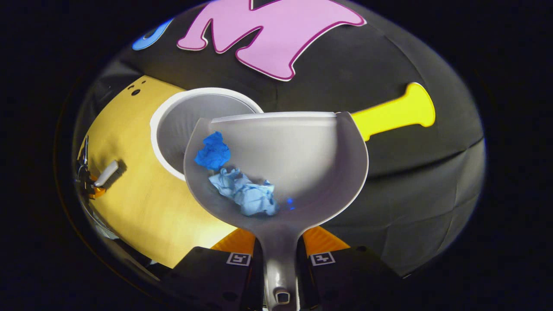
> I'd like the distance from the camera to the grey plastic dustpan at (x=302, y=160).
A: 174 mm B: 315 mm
A
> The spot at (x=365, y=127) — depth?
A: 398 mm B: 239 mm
B
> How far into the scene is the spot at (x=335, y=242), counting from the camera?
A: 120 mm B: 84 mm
B
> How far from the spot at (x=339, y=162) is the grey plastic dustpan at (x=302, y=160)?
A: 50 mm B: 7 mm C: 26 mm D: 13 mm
A
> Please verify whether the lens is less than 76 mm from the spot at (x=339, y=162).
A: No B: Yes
A
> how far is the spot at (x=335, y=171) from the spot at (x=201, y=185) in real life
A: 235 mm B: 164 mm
B
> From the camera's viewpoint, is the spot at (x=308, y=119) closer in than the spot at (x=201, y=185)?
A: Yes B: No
B
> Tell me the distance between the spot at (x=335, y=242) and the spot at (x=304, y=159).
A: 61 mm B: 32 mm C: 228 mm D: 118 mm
D
